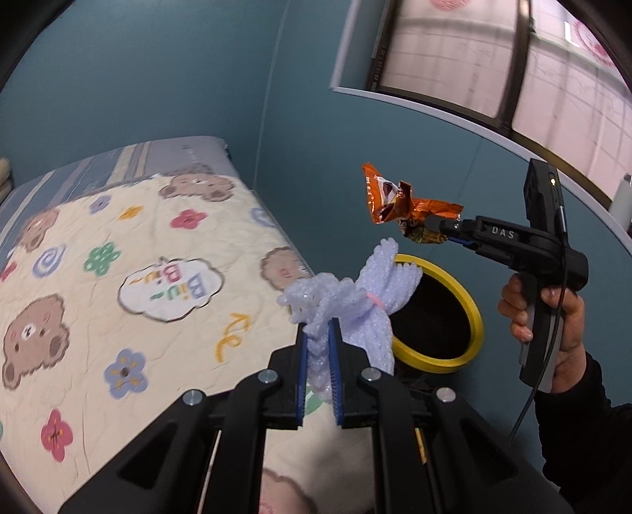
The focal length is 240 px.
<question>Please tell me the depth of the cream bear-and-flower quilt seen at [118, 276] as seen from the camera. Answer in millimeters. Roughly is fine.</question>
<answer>346mm.</answer>
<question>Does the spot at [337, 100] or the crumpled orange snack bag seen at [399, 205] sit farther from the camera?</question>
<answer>The spot at [337, 100].</answer>
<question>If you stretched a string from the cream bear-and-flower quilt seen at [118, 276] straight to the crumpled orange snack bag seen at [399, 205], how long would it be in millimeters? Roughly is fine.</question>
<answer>474mm.</answer>
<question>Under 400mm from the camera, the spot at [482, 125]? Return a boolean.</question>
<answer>False</answer>
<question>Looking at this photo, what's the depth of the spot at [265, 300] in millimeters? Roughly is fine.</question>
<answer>379mm.</answer>
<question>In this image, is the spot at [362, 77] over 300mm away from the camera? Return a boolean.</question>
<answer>True</answer>
